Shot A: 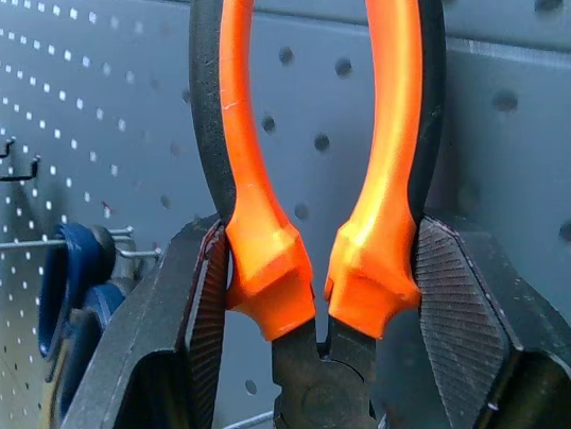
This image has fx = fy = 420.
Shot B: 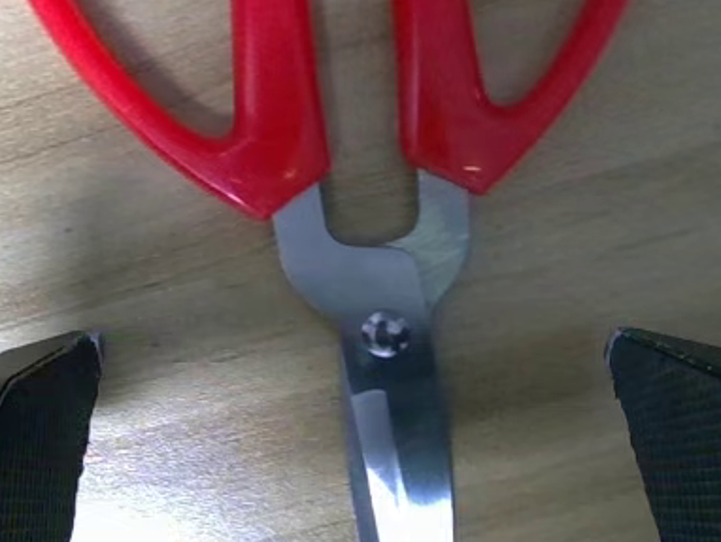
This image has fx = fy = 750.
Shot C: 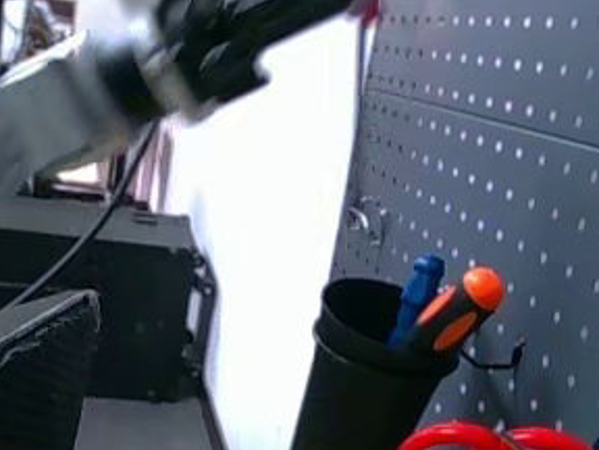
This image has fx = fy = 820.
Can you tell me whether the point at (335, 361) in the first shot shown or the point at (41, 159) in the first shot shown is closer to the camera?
The point at (335, 361) in the first shot shown.
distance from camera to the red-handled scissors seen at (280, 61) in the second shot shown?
10.1 centimetres.
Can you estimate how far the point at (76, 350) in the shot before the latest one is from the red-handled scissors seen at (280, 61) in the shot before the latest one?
4.7 centimetres.
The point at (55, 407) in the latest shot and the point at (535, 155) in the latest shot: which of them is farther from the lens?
The point at (535, 155) in the latest shot.
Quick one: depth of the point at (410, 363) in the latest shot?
41.6 centimetres.
